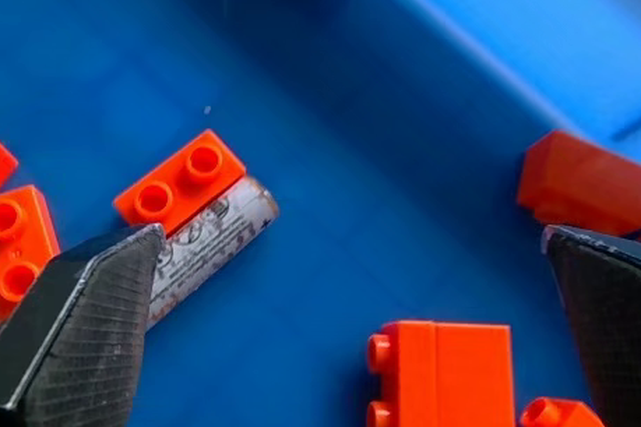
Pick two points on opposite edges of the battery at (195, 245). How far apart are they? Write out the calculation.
Real size ≈ 1.4 cm
Edges: (181, 229), (217, 270)
Apparent size = √((217 − 181)² + (270 − 229)²) = 55 px
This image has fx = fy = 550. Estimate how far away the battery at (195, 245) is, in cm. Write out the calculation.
Depth = focal length × real size ÷ apparent size = 550 × 1.4 ÷ 55 = 14.0 cm
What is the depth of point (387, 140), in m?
0.173
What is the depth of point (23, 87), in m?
0.160
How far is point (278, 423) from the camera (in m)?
0.142
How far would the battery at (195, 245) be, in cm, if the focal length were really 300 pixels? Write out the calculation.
Depth = focal length × real size ÷ apparent size = 300 × 1.4 ÷ 55 = 7.6 cm
